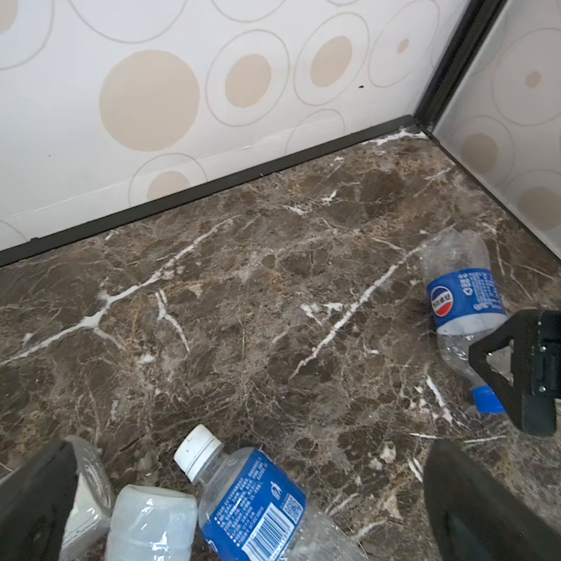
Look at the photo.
Input: Tell me how far the end effector's fingertips are from the white-capped bottle seen at (250, 513). Tell me briefly.
Output: roughly 0.158 meters
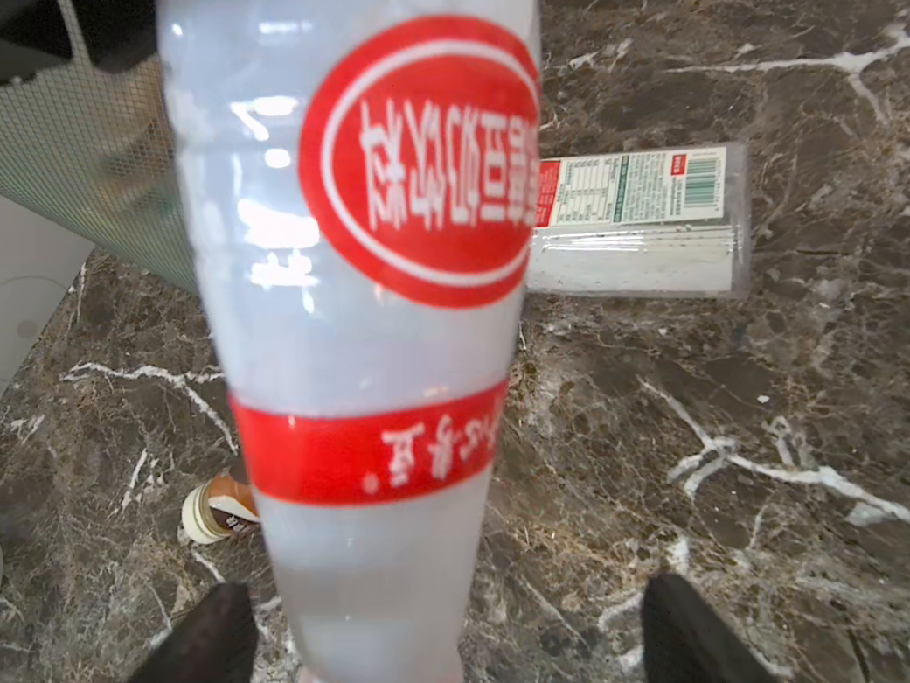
Input: Tell me how far the end effector's fingertips are from the white bottle seen at (364, 318). Tell me briefly.
Output: roughly 0.052 meters
